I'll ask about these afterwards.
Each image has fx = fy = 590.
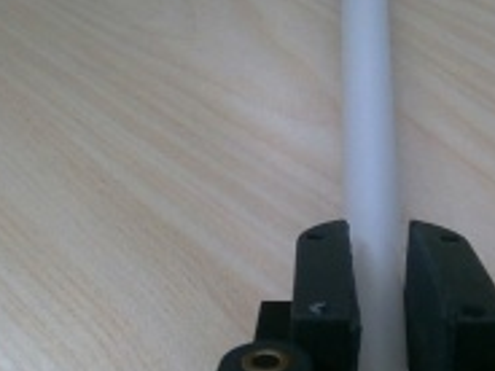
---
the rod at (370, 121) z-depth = 13.7 centimetres
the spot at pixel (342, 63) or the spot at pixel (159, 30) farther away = the spot at pixel (159, 30)
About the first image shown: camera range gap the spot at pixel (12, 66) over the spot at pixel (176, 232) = 4.1 centimetres
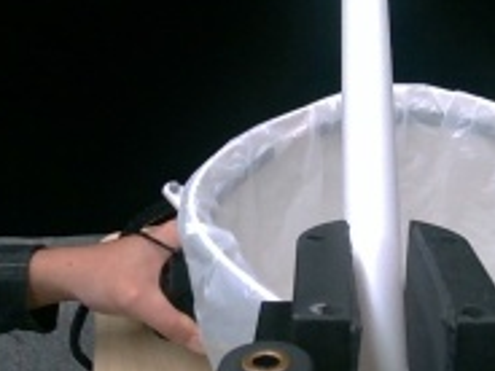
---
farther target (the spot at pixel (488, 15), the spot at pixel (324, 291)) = the spot at pixel (488, 15)
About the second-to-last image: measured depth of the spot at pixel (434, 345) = 7.6 centimetres
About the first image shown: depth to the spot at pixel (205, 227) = 14.7 centimetres
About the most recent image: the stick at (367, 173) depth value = 12.5 centimetres
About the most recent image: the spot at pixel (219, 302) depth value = 20.1 centimetres
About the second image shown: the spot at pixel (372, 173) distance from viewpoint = 12.4 centimetres
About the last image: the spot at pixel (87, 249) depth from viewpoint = 44.4 centimetres
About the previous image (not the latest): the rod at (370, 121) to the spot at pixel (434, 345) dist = 7.1 centimetres
